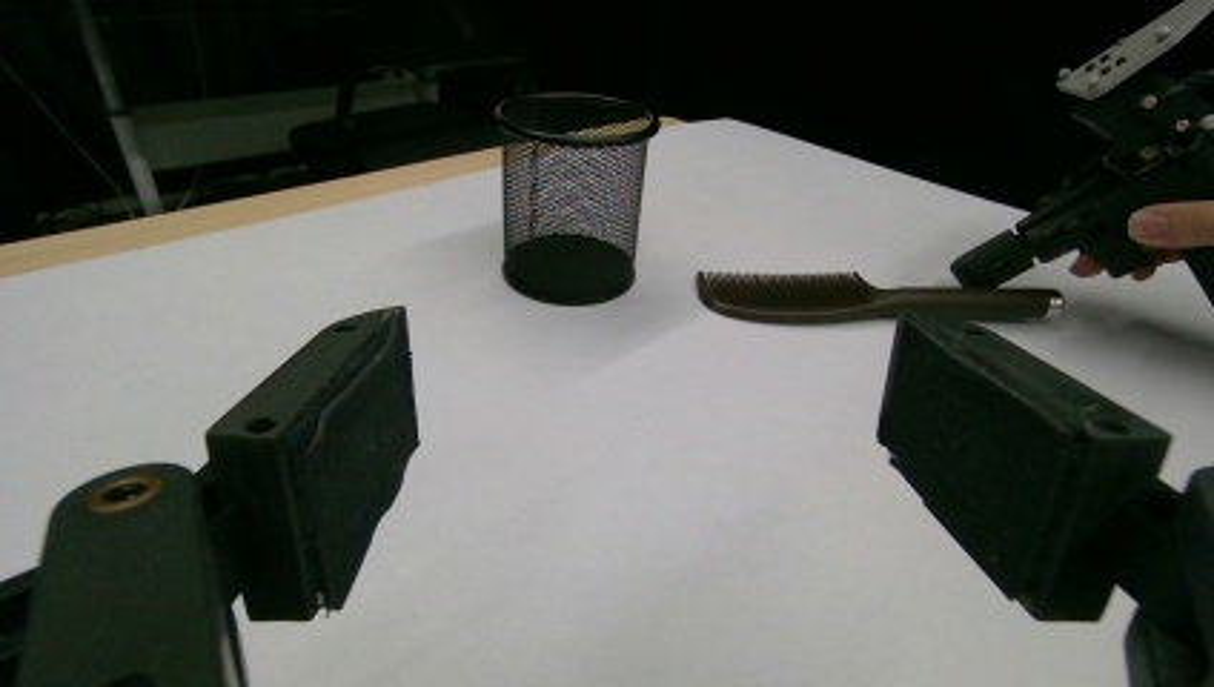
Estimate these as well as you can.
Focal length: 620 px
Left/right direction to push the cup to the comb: right.
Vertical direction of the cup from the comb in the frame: up
